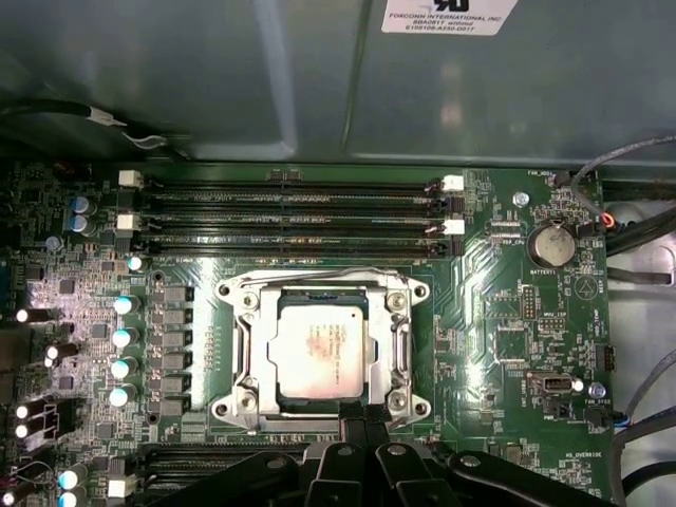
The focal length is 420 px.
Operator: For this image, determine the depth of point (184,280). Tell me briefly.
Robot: Maybe 7.9 inches.
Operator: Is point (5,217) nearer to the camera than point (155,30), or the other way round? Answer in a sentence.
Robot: Point (155,30) sits closer.
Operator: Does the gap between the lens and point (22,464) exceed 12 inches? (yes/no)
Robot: No
